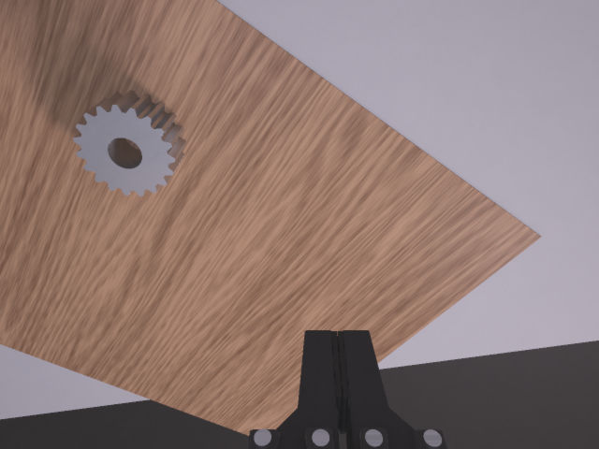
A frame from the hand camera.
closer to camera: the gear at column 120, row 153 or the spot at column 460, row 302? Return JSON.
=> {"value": "gear at column 120, row 153"}
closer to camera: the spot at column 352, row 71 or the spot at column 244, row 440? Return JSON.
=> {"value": "spot at column 352, row 71"}
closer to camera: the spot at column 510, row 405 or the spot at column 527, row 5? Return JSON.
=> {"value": "spot at column 527, row 5"}
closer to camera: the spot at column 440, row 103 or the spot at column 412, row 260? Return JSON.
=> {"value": "spot at column 440, row 103"}
